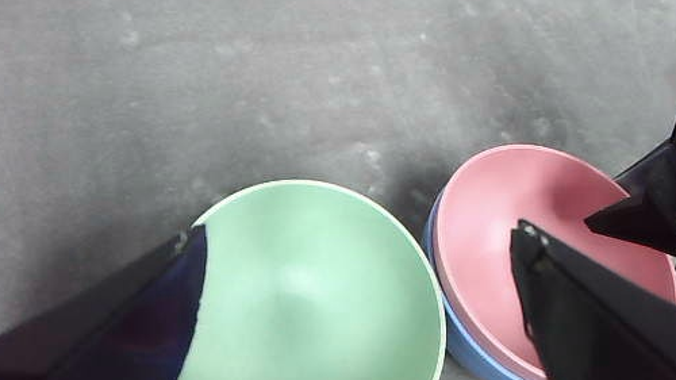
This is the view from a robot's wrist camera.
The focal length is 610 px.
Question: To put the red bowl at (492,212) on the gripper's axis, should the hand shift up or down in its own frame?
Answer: down

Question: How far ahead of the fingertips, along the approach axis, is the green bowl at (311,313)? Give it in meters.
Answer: 0.196 meters

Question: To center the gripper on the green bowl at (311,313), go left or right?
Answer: left

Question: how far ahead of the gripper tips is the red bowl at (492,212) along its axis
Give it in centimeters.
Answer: 26.3 centimeters

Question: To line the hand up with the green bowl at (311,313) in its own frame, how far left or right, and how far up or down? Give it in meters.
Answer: 0.030 meters left, 0.171 meters down

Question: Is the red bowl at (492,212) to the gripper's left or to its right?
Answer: right

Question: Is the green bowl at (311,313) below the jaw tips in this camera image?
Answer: yes

